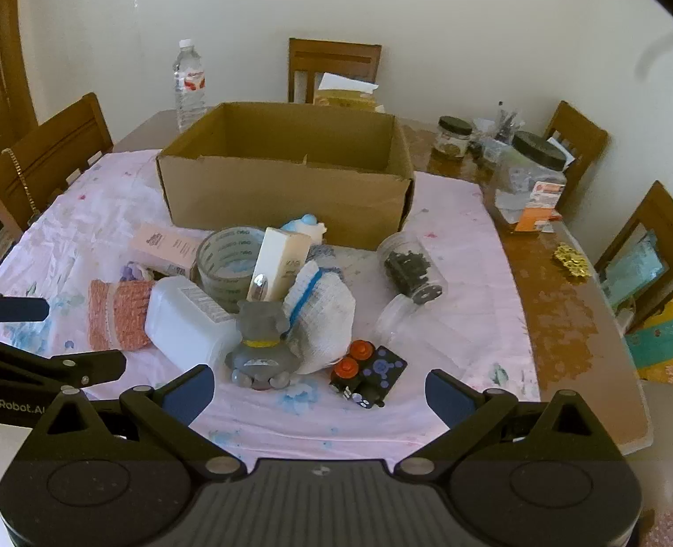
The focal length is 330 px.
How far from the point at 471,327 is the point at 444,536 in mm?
327

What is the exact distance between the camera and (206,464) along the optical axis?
0.163 ft

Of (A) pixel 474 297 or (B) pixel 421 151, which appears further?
(B) pixel 421 151

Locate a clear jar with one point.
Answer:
[411, 266]

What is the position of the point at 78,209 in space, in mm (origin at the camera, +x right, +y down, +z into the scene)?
(-427, -116, 420)

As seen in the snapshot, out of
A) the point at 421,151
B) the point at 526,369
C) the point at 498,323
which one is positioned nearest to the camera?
the point at 526,369

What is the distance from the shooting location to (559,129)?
116.3 centimetres

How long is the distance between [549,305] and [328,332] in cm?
31.0

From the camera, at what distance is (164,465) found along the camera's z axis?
4.6 centimetres

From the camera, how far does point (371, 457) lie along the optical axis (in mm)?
230

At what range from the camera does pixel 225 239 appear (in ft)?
1.12

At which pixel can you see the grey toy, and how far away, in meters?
(261, 344), 0.238 meters

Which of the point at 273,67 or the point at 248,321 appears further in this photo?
the point at 273,67

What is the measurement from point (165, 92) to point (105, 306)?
154.6 cm

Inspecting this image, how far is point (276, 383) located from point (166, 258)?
171mm

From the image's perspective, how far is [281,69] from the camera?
1.25 meters

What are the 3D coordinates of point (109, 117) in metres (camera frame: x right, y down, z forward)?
(-1.239, -0.896, 1.361)

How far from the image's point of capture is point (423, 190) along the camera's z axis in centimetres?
51.8

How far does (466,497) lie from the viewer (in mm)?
41
